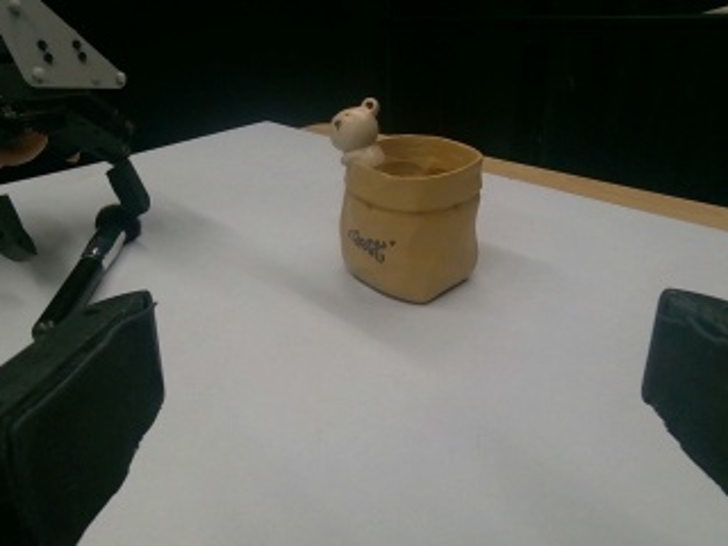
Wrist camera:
need width of the pot @ column 410, row 214
Round it.
Answer: 3 inches
